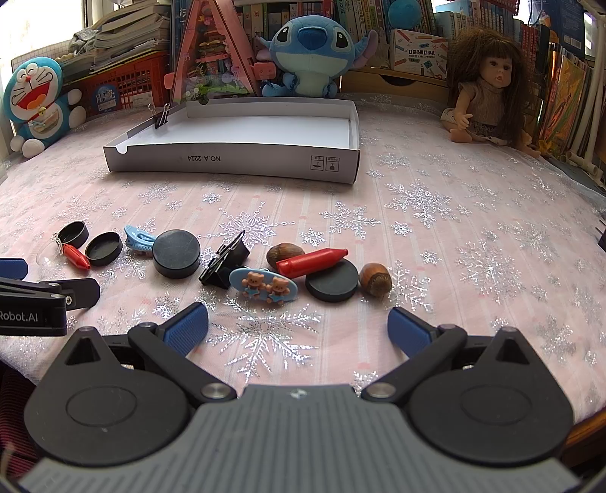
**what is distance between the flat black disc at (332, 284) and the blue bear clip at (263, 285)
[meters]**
0.041 m

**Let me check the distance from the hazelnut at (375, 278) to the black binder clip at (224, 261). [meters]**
0.091 m

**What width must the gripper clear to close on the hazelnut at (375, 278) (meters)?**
0.022 m

